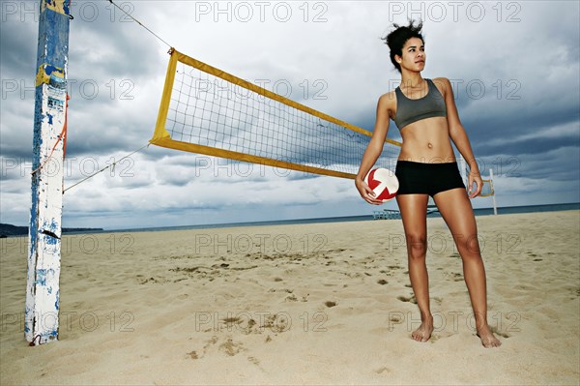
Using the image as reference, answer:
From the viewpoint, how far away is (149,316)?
2822 mm

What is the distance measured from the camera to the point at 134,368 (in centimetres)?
195

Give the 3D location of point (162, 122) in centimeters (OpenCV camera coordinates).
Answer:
(-110, -61, 270)

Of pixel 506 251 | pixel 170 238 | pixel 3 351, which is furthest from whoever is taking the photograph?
pixel 170 238

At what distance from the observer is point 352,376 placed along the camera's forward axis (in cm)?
179

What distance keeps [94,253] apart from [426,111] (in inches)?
311

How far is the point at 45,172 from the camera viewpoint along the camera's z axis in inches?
95.4

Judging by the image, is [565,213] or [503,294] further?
[565,213]

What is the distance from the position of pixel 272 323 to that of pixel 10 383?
5.56 ft

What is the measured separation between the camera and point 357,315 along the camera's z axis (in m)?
2.71

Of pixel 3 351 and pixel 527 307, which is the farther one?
pixel 527 307

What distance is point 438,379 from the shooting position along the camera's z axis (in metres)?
1.72

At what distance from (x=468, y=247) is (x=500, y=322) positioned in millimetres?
897

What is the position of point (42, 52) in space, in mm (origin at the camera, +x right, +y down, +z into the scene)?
(-1987, -1123, 2490)

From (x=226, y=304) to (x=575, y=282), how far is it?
382cm

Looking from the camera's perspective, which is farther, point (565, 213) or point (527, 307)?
point (565, 213)

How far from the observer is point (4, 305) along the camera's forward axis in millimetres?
3422

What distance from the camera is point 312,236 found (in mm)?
10242

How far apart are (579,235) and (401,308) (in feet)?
20.5

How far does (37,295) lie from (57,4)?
7.62 feet

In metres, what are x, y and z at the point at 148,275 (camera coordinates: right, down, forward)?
(-2.12, 1.23, 4.65)

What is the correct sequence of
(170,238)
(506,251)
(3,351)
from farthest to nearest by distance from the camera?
(170,238) > (506,251) > (3,351)

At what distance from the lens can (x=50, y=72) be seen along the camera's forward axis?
2.48 m
